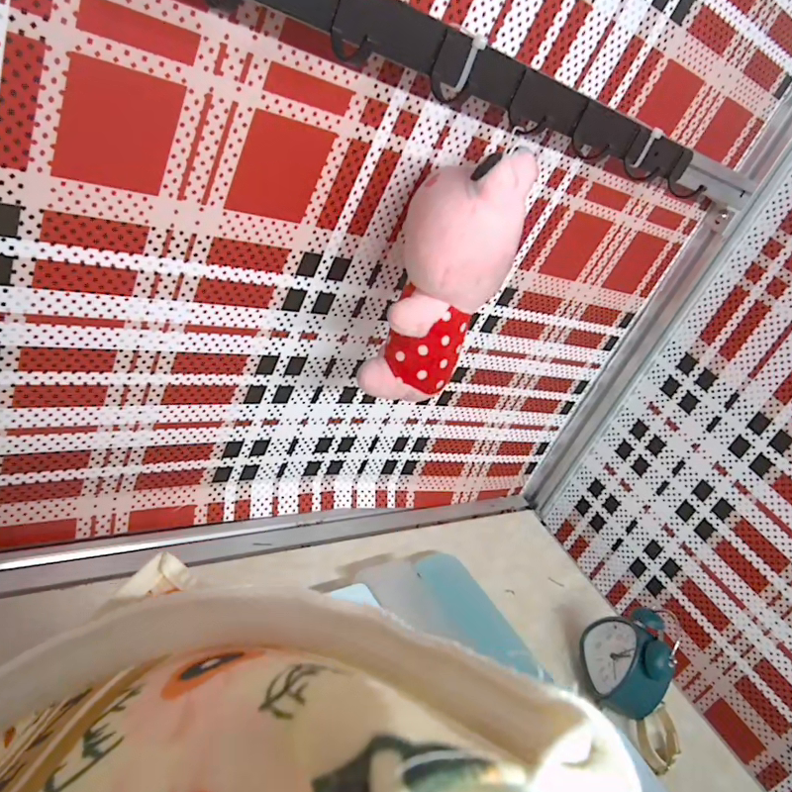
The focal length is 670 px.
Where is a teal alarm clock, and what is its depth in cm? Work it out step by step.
Pixel: (624, 644)
Edges: (587, 679), (673, 654)
Apparent span = √((673 - 587)² + (679 - 654)²) = 90 px
Actual span ≈ 9.0 cm
Distance = focal length · actual span / apparent span = 670 · 9.0 / 90 = 67.0 cm
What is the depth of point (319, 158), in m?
0.489
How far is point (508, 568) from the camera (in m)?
0.822
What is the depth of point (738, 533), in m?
0.805
